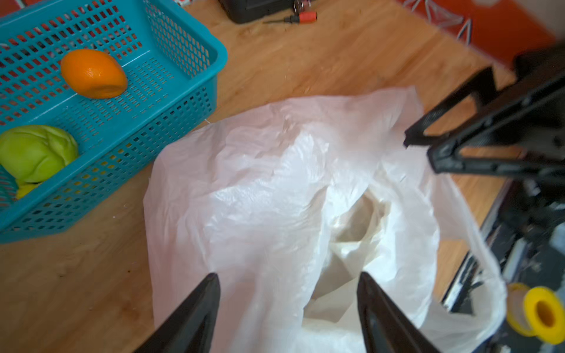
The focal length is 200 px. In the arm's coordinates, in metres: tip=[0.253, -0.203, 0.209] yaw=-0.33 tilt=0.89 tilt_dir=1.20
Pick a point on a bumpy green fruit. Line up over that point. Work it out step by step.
Bumpy green fruit: at (53, 151)
Going straight down, the gripper lands at: (281, 278)
Error right in the picture ≈ -0.301 m
Error up in the picture ≈ 0.140 m
Picture right, in the arm's axes = (cos(yaw), sin(yaw)) = (cos(-0.33), sin(-0.33)) = (0.946, -0.324)
Picture up, in the arm's axes = (-sin(yaw), cos(yaw)) = (0.324, 0.946)
Move = error right × picture right + error up × picture up = -0.301 × (0.946, -0.324) + 0.140 × (0.324, 0.946) = (-0.239, 0.230) m
Target = tip + move = (0.253, -0.203) + (-0.239, 0.230) = (0.014, 0.027) m
Distance to move = √((-0.239)² + 0.230²) = 0.332 m
Already lined up (within 0.02 m)? 0.332 ≥ 0.02, so no
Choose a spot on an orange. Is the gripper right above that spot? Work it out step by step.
Orange: at (93, 74)
Going straight down, the gripper lands at: (281, 278)
Error right in the picture ≈ -0.279 m
Error up in the picture ≈ 0.253 m
Picture right, in the arm's axes = (cos(yaw), sin(yaw)) = (cos(-0.33), sin(-0.33)) = (0.946, -0.324)
Picture up, in the arm's axes = (-sin(yaw), cos(yaw)) = (0.324, 0.946)
Move = error right × picture right + error up × picture up = -0.279 × (0.946, -0.324) + 0.253 × (0.324, 0.946) = (-0.182, 0.330) m
Target = tip + move = (0.253, -0.203) + (-0.182, 0.330) = (0.071, 0.127) m
Distance to move = √((-0.182)² + 0.330²) = 0.377 m
Lined up (within 0.02 m)? 0.377 ≥ 0.02, so no
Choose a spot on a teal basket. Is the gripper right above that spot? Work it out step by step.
Teal basket: at (171, 58)
Going straight down, the gripper lands at: (281, 278)
Error right in the picture ≈ -0.203 m
Error up in the picture ≈ 0.342 m
Picture right, in the arm's axes = (cos(yaw), sin(yaw)) = (cos(-0.33), sin(-0.33)) = (0.946, -0.324)
Picture up, in the arm's axes = (-sin(yaw), cos(yaw)) = (0.324, 0.946)
Move = error right × picture right + error up × picture up = -0.203 × (0.946, -0.324) + 0.342 × (0.324, 0.946) = (-0.081, 0.389) m
Target = tip + move = (0.253, -0.203) + (-0.081, 0.389) = (0.172, 0.186) m
Distance to move = √((-0.081)² + 0.389²) = 0.397 m
Lined up (within 0.02 m)? 0.397 ≥ 0.02, so no
